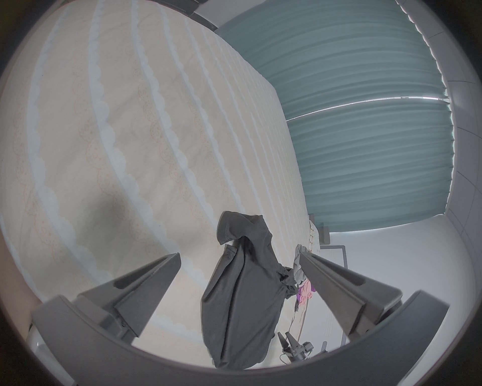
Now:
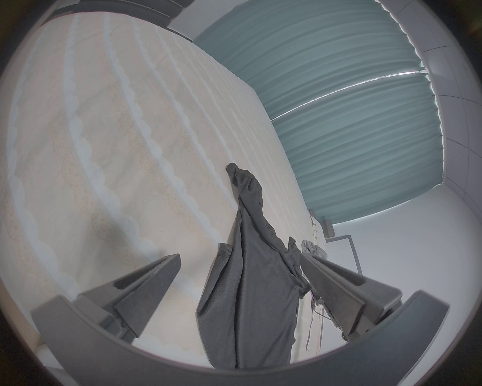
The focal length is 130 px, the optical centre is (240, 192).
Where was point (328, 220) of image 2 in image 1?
[326, 227]
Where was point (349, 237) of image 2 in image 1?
[343, 247]
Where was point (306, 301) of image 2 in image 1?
[291, 302]
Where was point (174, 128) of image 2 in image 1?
[199, 137]
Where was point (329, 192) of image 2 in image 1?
[332, 201]
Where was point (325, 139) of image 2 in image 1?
[337, 148]
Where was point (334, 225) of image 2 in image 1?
[330, 233]
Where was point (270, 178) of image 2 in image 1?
[277, 184]
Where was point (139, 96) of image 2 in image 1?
[168, 104]
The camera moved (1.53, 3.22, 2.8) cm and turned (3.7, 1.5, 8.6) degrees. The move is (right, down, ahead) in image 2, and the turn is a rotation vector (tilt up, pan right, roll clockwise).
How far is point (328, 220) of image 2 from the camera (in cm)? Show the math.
In image 1: (326, 227)
Lens distortion: too large to triangulate
Depth ≈ 170.6 cm
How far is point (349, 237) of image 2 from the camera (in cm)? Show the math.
In image 1: (343, 247)
Lens distortion: too large to triangulate
Depth ≈ 132.3 cm
